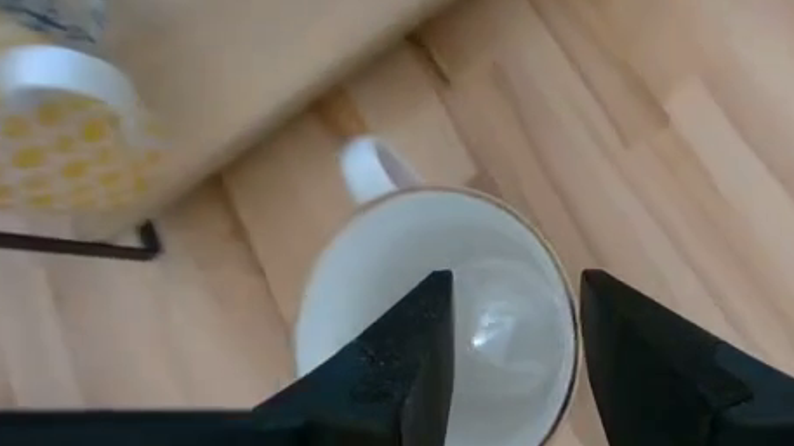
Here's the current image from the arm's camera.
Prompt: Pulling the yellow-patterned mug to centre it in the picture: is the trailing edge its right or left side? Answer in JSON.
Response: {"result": "left"}

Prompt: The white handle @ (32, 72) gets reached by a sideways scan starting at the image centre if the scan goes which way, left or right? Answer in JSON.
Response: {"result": "left"}

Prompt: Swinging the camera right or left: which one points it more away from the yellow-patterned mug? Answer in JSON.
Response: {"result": "right"}

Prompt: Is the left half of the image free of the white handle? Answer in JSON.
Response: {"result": "no"}

